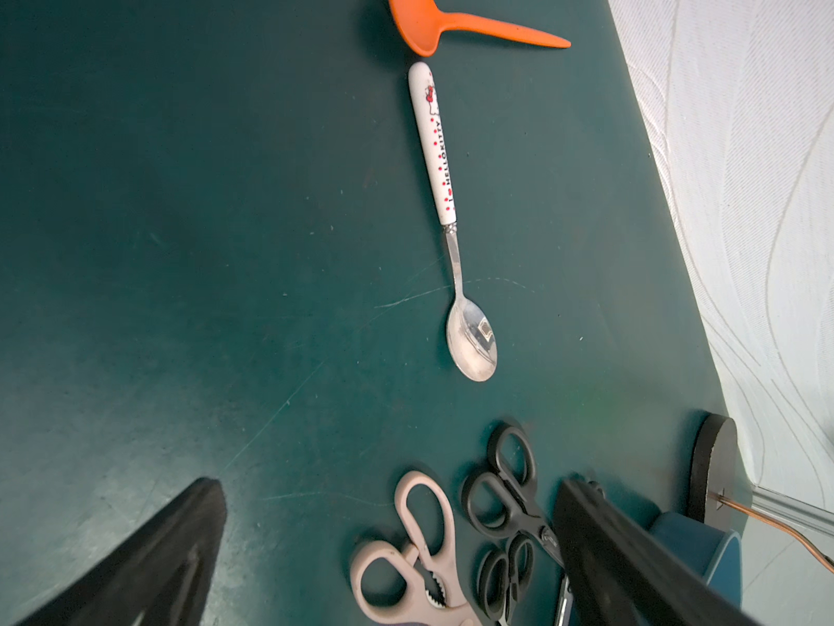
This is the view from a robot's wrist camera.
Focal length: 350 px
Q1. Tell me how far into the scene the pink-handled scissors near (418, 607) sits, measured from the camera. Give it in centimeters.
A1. Approximately 21.8 cm

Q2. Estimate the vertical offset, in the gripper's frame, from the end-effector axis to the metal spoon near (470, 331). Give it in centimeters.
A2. Down by 2.4 cm

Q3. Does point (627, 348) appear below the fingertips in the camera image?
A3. No

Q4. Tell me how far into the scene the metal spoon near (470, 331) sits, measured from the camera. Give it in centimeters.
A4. Approximately 21.8 cm

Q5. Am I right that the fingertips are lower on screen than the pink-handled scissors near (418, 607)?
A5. No

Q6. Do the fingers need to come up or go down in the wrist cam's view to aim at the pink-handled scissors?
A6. Down

